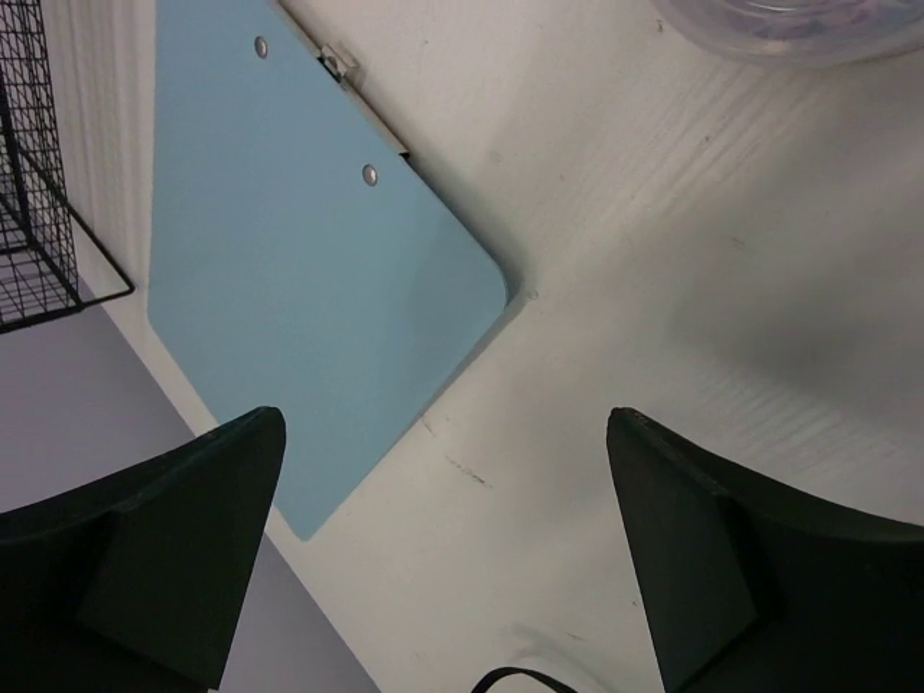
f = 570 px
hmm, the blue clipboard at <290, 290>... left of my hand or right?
left
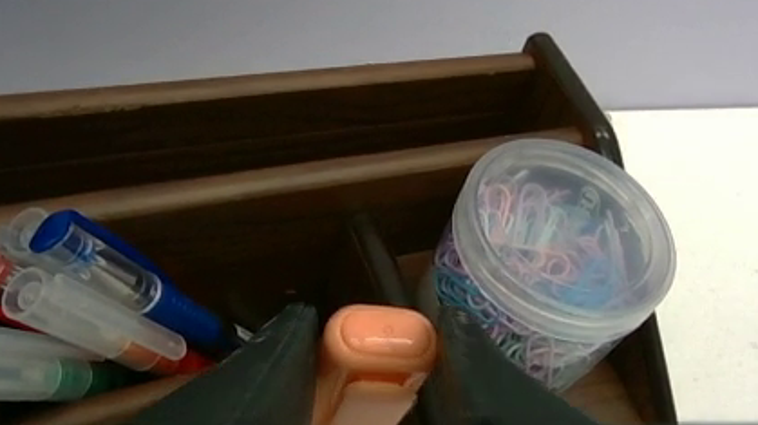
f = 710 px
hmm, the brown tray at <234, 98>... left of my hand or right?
left
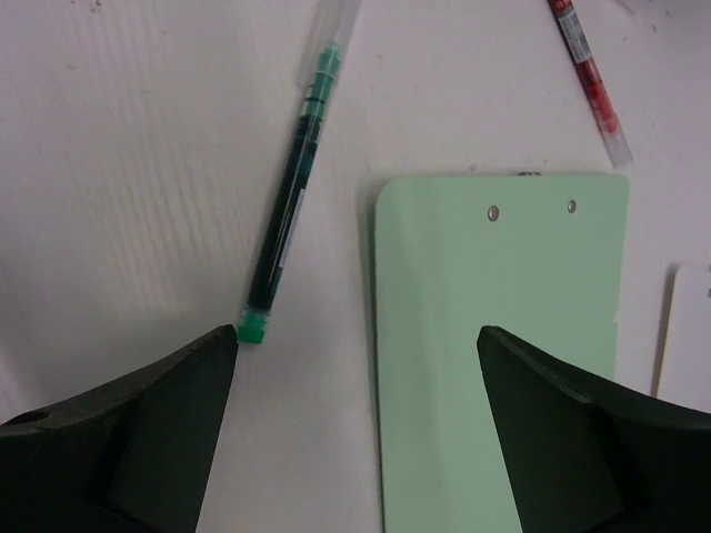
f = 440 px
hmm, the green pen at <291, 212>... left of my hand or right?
left
